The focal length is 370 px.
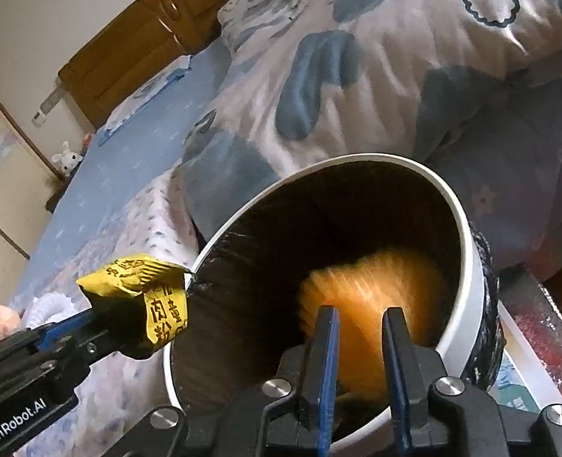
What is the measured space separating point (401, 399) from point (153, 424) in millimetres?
55

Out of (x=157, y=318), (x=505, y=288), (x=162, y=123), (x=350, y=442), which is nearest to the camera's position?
(x=350, y=442)

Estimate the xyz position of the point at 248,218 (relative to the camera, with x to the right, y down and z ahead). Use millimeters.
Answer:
(-25, -7, 284)

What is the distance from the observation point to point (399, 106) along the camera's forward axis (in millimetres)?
314

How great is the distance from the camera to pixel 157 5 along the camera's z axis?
190.5 cm

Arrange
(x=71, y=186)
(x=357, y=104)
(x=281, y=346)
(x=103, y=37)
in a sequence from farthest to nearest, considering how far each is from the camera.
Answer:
(x=103, y=37)
(x=71, y=186)
(x=357, y=104)
(x=281, y=346)

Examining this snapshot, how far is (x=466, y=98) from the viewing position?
0.30 metres

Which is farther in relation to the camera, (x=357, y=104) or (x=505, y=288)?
(x=505, y=288)

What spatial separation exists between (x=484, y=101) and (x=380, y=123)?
0.365ft

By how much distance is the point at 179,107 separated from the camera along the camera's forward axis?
126.1 centimetres

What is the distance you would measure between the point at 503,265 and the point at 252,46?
0.70 meters

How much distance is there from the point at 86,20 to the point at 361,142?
8.111ft

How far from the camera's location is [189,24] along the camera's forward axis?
2.00 metres

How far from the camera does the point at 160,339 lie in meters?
0.16

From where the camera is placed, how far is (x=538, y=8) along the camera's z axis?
25.3 centimetres

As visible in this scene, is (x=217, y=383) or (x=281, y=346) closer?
(x=217, y=383)

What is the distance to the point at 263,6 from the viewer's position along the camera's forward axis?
4.576ft

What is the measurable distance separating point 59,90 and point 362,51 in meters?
2.60

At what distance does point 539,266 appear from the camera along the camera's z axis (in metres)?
0.52

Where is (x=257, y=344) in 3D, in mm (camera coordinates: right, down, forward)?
(-21, 93, 287)

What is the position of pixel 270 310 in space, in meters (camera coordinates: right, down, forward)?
(-0.010, 0.066, 0.297)

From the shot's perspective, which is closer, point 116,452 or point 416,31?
point 116,452

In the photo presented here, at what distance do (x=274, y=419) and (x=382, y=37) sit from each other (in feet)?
1.15
